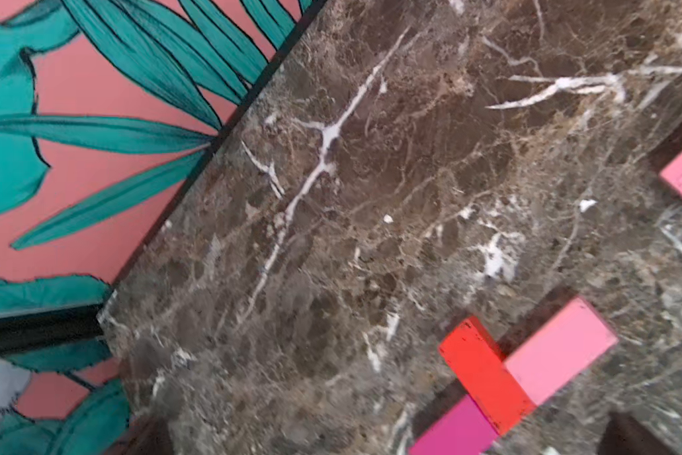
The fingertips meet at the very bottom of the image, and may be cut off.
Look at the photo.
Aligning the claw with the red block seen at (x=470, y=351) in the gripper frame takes 2.2 in right and 5.1 in down.
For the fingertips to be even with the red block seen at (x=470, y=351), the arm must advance 5.8 in.
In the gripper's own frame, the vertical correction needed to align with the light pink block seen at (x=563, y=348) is 4.2 in down.
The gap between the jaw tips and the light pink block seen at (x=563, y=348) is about 7.8 in.
